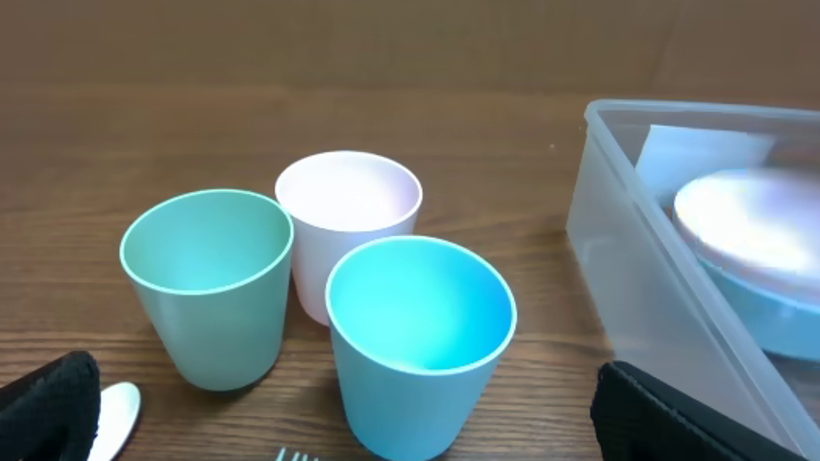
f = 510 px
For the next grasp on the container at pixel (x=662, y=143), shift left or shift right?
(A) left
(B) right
B

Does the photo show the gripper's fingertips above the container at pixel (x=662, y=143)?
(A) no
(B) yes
A

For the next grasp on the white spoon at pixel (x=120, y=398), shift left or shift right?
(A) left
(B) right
A

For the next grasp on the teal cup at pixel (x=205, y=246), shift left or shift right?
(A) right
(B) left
B

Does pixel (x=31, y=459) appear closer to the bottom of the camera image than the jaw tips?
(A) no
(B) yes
B

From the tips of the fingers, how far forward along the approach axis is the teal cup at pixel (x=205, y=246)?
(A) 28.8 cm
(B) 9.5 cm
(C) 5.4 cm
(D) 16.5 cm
D

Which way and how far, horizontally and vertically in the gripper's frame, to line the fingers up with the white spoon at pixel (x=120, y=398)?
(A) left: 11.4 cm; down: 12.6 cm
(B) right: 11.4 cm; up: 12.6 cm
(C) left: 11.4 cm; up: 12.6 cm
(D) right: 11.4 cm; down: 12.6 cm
A

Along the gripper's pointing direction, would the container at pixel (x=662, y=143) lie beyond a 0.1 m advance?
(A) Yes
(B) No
A

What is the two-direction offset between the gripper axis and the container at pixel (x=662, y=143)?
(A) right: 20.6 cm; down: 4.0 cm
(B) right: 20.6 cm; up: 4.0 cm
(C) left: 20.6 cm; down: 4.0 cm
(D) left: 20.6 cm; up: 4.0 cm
A

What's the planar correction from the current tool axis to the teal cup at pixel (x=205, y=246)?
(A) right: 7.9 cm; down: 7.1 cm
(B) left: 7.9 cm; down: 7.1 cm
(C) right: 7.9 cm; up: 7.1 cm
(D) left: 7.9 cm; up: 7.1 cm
B

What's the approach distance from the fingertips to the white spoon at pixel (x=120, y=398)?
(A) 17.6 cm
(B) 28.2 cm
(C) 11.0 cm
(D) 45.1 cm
C

